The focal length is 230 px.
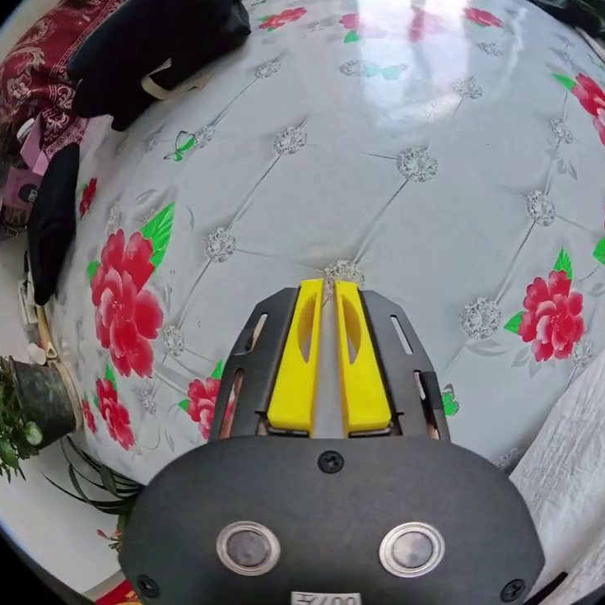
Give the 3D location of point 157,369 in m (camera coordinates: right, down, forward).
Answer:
(-0.171, 0.079, 0.241)

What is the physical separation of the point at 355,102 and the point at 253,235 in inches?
6.20

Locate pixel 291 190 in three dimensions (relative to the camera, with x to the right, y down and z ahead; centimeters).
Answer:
(-1.1, -9.3, 18.0)

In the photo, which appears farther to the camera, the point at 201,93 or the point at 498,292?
the point at 201,93

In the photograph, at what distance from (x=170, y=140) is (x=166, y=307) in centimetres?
21.4

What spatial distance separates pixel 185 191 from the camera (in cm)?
21.8

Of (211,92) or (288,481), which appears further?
(211,92)

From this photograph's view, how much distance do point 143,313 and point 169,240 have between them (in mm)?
92

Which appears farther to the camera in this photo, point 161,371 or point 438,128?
point 161,371

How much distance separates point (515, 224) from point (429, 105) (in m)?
0.13

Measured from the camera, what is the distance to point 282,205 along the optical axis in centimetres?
18.3

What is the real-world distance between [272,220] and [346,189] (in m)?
0.07

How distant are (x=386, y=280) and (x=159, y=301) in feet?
0.76

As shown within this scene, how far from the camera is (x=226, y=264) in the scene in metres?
0.20

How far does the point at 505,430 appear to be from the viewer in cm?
13.0

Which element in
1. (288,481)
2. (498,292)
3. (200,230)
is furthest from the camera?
(200,230)

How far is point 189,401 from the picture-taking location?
225 mm

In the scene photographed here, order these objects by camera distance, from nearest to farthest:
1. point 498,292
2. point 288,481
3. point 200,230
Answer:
point 288,481 < point 498,292 < point 200,230

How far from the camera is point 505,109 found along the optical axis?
4.43 inches

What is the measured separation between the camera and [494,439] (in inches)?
5.23

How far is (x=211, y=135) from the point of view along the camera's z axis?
21.0 cm

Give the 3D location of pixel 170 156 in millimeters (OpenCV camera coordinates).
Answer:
(-171, -174, 230)

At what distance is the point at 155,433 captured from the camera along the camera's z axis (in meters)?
0.25
